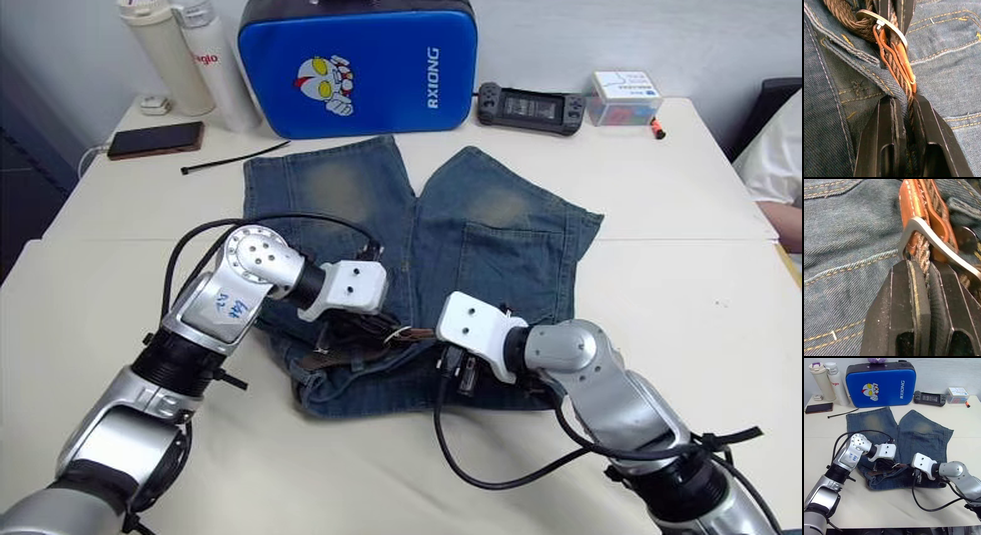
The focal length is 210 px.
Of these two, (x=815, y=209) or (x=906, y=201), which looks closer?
(x=906, y=201)

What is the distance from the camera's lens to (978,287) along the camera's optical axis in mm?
83

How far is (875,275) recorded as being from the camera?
0.361 feet

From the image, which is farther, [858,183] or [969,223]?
[858,183]

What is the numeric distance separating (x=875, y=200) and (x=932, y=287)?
0.08 m

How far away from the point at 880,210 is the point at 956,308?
82 millimetres

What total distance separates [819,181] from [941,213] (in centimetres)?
9.6

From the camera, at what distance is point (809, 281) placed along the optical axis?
0.12 metres

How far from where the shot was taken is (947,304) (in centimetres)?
6.3

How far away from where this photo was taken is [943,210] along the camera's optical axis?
0.09 metres

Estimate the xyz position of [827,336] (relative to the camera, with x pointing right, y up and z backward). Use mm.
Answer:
(-32, -34, -105)

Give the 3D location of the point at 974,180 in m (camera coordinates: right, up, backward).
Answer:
(0.047, 0.050, -0.113)

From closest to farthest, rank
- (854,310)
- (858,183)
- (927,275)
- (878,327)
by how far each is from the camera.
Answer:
1. (878,327)
2. (927,275)
3. (854,310)
4. (858,183)

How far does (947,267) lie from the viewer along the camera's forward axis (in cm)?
7.9

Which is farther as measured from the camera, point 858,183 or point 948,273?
point 858,183

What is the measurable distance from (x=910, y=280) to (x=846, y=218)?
0.240 feet

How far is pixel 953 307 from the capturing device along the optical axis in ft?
0.20

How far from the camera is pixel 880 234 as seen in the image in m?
0.12

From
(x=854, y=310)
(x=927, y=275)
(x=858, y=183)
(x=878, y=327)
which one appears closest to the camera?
(x=878, y=327)

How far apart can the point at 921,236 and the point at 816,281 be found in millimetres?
64

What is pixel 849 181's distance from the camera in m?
0.14

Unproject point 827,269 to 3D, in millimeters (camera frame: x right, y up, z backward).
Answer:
(-36, -1, -118)

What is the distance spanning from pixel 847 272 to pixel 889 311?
5.6 centimetres
